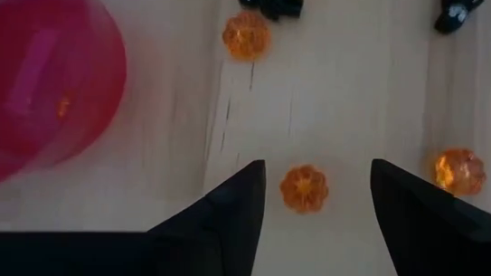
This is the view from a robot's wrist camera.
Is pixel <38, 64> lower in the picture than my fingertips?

No.

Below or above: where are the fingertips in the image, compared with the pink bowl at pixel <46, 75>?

The fingertips appear below the pink bowl at pixel <46, 75> in the image.

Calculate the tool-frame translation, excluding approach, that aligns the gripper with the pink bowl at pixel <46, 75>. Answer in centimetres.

It's 13.7cm left and 2.5cm up.

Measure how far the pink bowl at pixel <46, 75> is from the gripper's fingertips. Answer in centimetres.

Something like 15.0cm.

